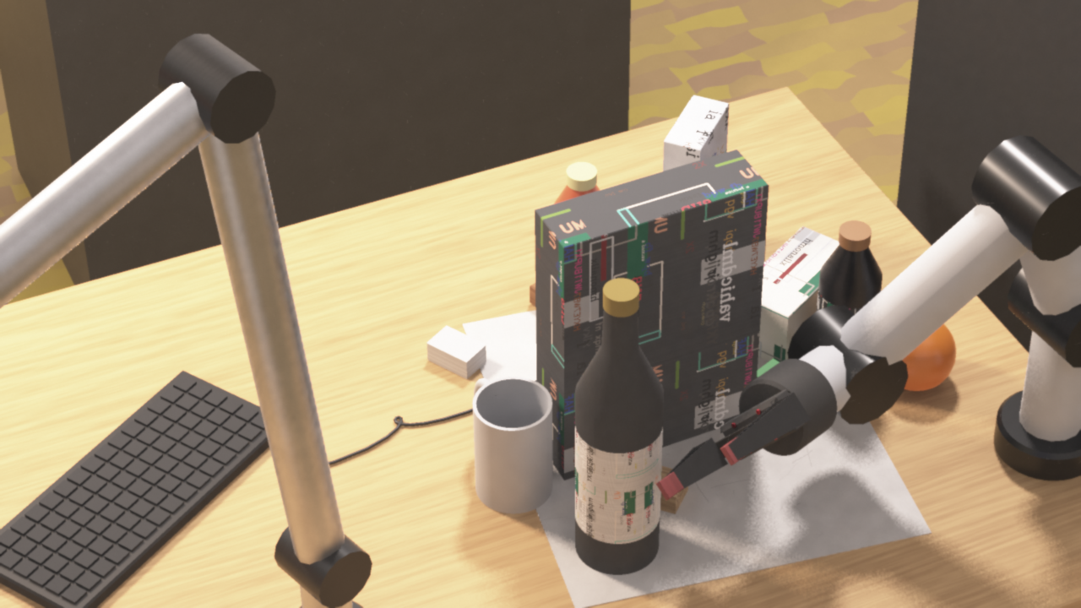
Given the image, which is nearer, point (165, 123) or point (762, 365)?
point (165, 123)

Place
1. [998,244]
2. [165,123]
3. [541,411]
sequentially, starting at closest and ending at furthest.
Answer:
1. [165,123]
2. [998,244]
3. [541,411]

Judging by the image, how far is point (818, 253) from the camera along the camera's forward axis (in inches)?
98.75

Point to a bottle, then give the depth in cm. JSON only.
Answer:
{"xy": [618, 444], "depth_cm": 216.9}

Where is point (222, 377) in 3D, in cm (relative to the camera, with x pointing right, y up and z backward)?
(-30.9, -7.2, -247.9)

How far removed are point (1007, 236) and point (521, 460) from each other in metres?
0.477

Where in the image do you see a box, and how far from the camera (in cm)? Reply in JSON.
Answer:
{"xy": [680, 278], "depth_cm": 226.9}

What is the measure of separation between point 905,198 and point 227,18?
1088 millimetres

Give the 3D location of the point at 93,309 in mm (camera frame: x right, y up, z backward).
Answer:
(-449, -6, -2558)

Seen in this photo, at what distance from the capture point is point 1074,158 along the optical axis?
104.15 inches

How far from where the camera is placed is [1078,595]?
225.1 cm

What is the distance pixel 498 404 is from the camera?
2333 mm

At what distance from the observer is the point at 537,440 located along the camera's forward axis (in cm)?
228.3

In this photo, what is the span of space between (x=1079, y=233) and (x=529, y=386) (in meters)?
0.511

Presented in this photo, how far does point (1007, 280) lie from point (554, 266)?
2.664 feet

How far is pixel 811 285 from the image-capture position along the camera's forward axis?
2.471 meters

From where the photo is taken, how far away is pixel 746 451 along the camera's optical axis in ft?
6.942

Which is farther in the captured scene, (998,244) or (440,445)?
(440,445)

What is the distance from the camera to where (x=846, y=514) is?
7.640ft
